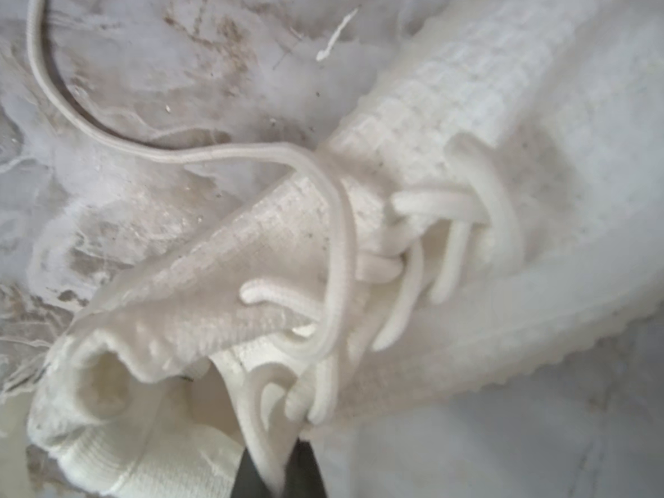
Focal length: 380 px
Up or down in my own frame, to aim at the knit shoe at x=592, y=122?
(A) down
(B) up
(B) up
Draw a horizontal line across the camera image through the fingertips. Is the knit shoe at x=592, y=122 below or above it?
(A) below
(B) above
(B) above
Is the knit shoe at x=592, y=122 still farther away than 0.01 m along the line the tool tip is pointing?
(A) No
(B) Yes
(B) Yes
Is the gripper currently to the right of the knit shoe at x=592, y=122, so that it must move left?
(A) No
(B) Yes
(A) No
